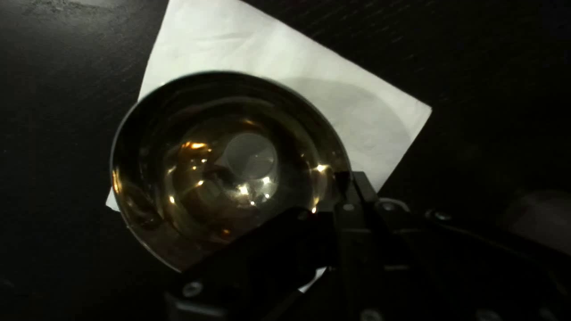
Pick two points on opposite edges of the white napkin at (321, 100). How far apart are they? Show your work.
Real size ≈ 16.9 cm
Edges: (156, 38), (416, 136)
Apparent size = √((416 - 156)² + (136 - 38)²) = 278 px
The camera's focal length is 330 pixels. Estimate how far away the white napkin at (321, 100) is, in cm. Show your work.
Depth = focal length · real size / apparent size = 330 · 16.9 / 278 = 20.1 cm
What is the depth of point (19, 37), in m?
0.201
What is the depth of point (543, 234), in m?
0.193
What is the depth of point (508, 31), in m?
0.183
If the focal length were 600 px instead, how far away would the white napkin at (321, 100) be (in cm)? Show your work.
Depth = focal length · real size / apparent size = 600 · 16.9 / 278 = 36.5 cm
